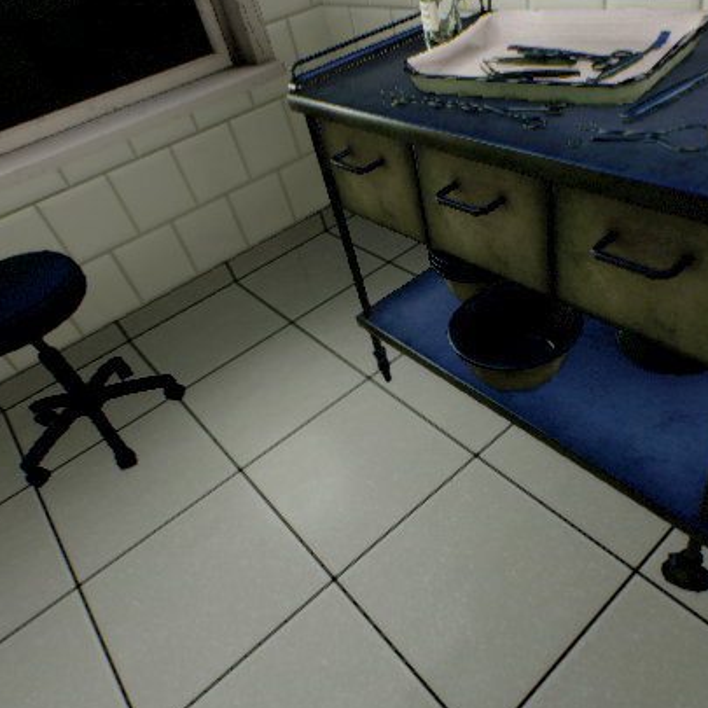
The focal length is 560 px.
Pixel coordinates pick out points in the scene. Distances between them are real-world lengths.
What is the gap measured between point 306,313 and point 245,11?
110cm

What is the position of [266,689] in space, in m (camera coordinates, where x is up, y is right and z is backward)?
(-0.73, -0.18, -1.21)

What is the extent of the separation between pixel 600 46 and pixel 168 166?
5.46ft

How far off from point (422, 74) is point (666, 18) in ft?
1.50

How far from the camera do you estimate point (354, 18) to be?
222cm

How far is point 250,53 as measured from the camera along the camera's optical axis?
2.25m

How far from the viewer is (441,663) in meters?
1.14

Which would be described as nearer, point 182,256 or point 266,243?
point 182,256

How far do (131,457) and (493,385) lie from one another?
3.85 feet

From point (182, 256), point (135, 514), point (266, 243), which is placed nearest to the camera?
point (135, 514)

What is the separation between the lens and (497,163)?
0.88 meters

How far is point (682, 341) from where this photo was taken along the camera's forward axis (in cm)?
79

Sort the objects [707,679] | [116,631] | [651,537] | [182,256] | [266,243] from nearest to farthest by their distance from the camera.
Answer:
[707,679] → [651,537] → [116,631] → [182,256] → [266,243]

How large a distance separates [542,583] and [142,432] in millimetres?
1382

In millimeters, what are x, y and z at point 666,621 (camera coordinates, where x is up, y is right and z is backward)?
(-563, 658, -1076)

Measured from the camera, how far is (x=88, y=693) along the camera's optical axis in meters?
1.32

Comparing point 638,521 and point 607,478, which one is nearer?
point 607,478

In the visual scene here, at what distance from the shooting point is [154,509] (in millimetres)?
1690

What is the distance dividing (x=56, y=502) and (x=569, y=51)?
1838mm

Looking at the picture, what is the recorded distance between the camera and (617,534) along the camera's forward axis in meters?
1.24

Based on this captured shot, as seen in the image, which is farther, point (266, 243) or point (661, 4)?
point (266, 243)

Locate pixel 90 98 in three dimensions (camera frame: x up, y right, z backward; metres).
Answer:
(0.88, -0.90, -2.14)

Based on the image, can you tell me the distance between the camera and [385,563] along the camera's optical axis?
1356 millimetres
